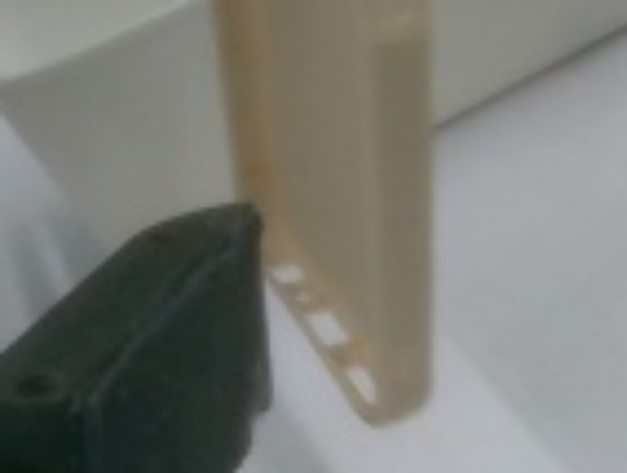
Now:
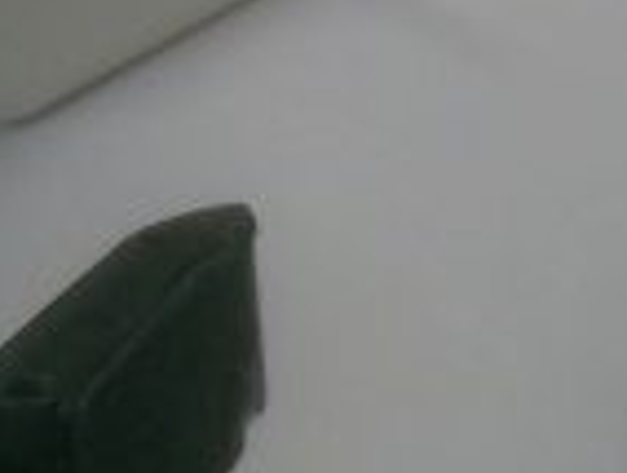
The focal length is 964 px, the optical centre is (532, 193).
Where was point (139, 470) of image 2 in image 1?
on the gripper
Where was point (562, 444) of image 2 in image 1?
out of view
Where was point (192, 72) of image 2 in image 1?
hidden
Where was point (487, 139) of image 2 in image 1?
out of view
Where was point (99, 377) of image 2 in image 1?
on the gripper
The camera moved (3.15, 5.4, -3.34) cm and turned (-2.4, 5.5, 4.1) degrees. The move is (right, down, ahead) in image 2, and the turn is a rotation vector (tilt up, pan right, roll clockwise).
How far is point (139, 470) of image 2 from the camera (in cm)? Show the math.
In image 1: it moves with the camera, so can't triangulate
Estimated depth ~ 7.2 cm
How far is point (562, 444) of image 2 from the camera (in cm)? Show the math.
In image 1: out of view, so can't triangulate
Estimated depth ~ 22.6 cm
